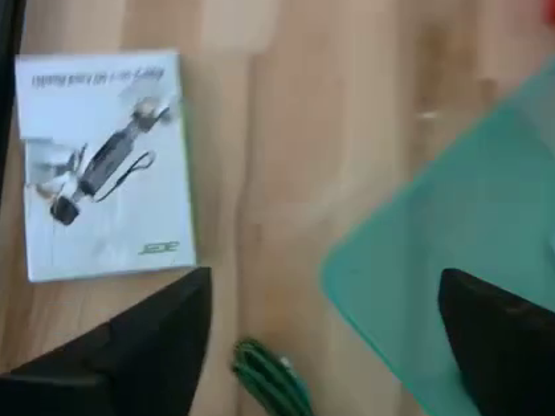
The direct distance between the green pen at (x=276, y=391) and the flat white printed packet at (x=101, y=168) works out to 15 cm.
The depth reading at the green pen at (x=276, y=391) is 23 cm.
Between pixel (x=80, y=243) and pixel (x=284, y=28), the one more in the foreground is pixel (x=80, y=243).
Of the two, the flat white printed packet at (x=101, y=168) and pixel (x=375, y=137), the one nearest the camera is the flat white printed packet at (x=101, y=168).
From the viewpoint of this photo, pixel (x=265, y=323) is 24 cm away.
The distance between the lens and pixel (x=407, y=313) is 25 cm.
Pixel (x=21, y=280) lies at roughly 23 cm from the camera.
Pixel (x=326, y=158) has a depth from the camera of 25 cm.
